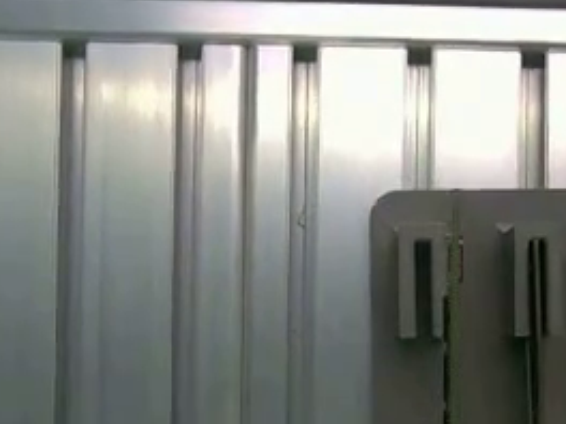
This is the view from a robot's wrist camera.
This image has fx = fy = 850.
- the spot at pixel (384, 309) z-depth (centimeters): 28.2
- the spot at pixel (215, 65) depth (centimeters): 30.6
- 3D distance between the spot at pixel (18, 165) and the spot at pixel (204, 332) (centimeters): 8.6
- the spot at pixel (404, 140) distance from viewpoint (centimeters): 29.5
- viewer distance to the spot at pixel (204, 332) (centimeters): 29.3
